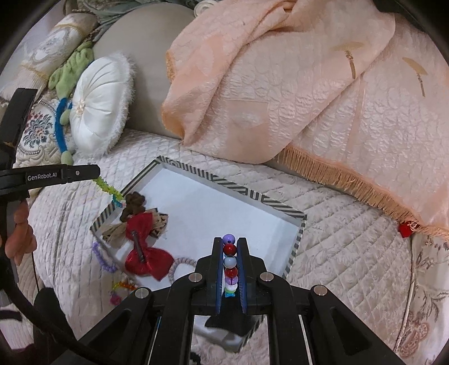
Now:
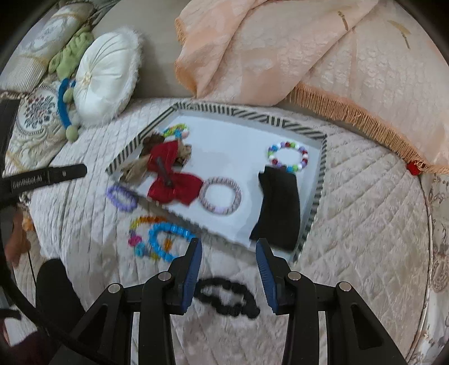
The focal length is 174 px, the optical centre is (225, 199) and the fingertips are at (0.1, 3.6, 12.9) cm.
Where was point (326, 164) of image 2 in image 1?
[301, 246]
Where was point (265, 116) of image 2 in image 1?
[244, 188]
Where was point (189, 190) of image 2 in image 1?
[160, 266]
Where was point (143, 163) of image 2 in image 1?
[122, 229]
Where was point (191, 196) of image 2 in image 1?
[161, 273]
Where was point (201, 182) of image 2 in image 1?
[172, 260]
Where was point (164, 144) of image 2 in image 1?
[139, 215]
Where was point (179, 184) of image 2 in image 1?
[151, 260]
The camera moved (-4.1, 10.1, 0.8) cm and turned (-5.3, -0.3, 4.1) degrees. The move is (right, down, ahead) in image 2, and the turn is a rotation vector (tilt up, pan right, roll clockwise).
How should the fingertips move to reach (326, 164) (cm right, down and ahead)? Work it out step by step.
In image 1: (301, 246)
Lens distortion: too large to triangulate
Depth ≈ 25.4 cm
Right of the camera ≈ 17.1 cm
Down from the camera ≈ -5.8 cm
Offset = (right, down, depth) − fingertips = (17.1, -5.8, 25.4) − (0.1, 3.6, 12.9) = (17.0, -9.4, 12.5) cm
Between the fingers? no
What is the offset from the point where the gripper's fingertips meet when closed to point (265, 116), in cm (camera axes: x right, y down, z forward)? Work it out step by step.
In image 1: (244, 188)
Lens distortion: too large to triangulate
Depth ≈ 28.2 cm
Right of the camera ≈ 7.1 cm
Down from the camera ≈ -14.9 cm
Offset = (right, down, depth) − fingertips = (7.1, -14.9, 28.2) − (0.1, 3.6, 12.9) = (7.0, -18.5, 15.3) cm
Between the fingers? no
